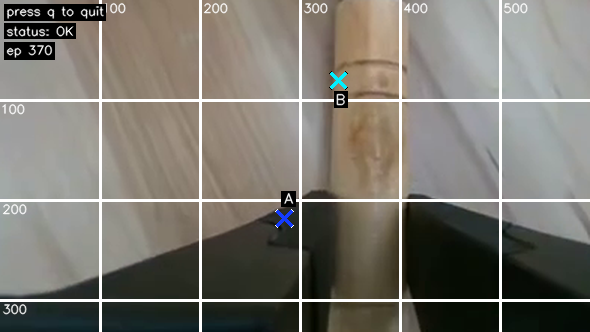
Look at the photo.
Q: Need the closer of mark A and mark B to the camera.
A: mark A
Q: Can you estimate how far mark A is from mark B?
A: 3.5 cm
